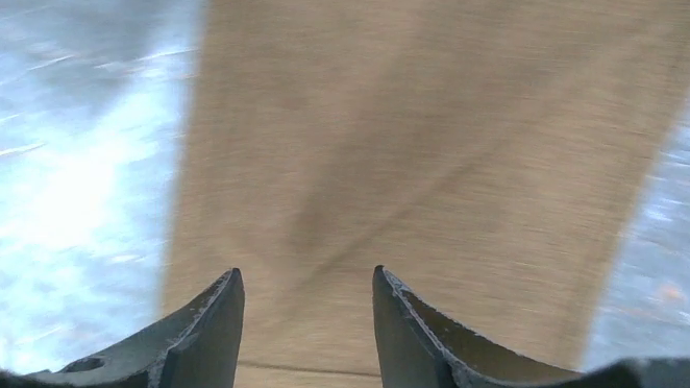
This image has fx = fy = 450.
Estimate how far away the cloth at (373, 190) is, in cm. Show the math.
Physical size ≈ 24.3 cm
Edge pixels: (179, 190), (637, 190)
Size in pixels = 637 - 179 = 458 px
Distance = focal length * physical size / size in pixels = 450 * 24.3 / 458 = 23.9 cm
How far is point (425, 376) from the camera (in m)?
0.080
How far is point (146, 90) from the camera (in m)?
0.203
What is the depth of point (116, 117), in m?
0.205
